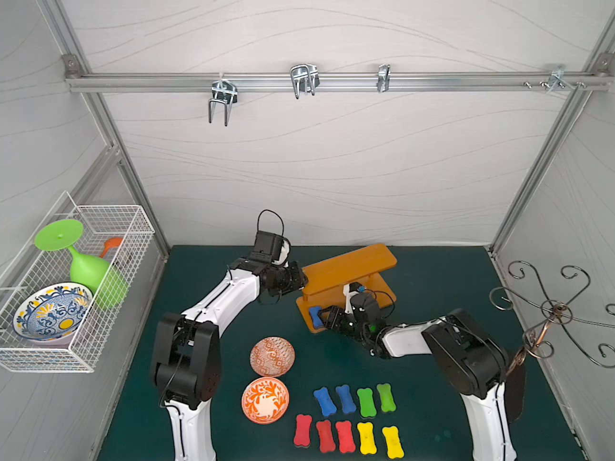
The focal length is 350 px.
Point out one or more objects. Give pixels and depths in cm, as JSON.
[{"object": "pink eraser", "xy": [302, 437], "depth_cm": 82.2}, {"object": "white wire basket", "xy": [55, 309], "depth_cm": 64.0}, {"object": "looped metal hook", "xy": [305, 78], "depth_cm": 78.3}, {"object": "metal scroll hook stand", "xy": [502, 298], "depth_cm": 69.0}, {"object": "orange utensil in basket", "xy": [109, 243], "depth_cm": 78.8}, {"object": "blue yellow ceramic bowl", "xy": [54, 313], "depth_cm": 63.9}]
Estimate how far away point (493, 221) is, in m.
1.189
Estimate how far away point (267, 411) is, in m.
0.860
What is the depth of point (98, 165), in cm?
88.2
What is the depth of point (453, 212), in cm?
117.2
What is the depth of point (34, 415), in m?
0.696
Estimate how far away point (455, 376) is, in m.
0.577
